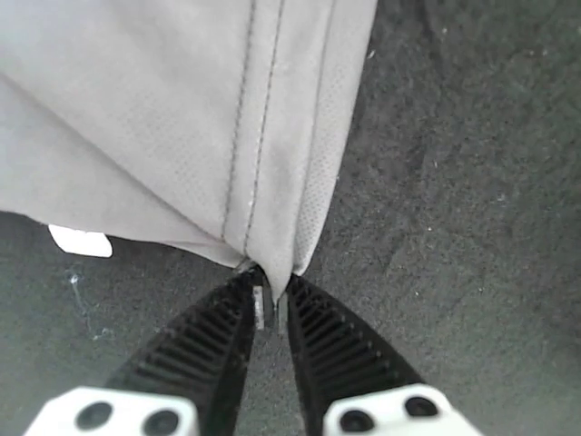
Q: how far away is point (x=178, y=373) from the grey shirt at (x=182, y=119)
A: 8.2 cm
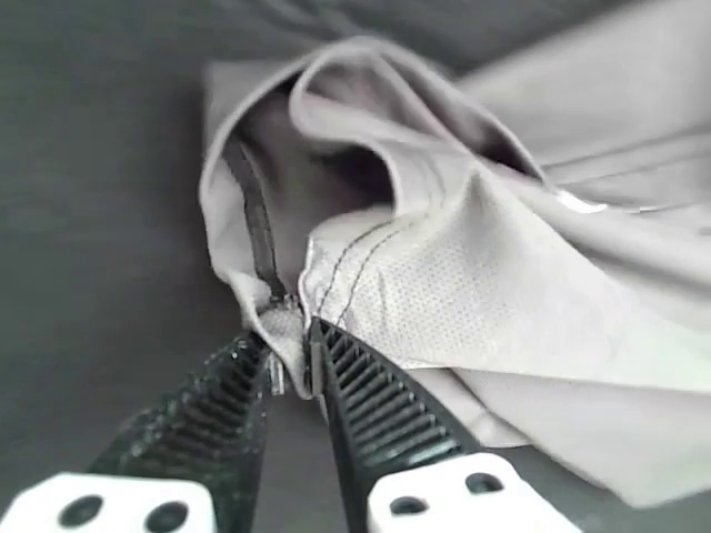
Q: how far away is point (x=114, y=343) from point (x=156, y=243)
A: 3.9 cm
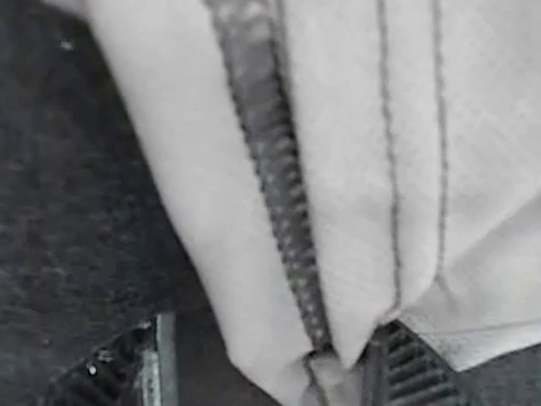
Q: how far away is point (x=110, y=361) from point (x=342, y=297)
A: 4.1 cm
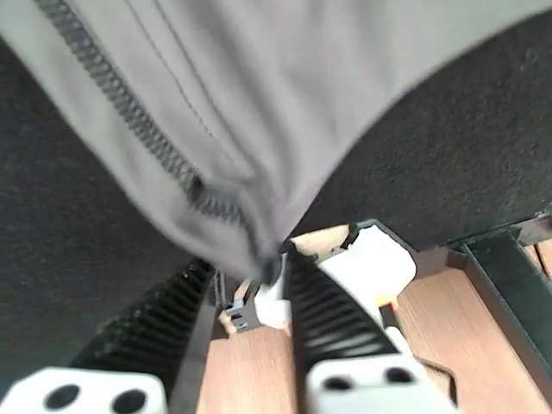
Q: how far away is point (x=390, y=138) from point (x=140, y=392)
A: 14.5 cm
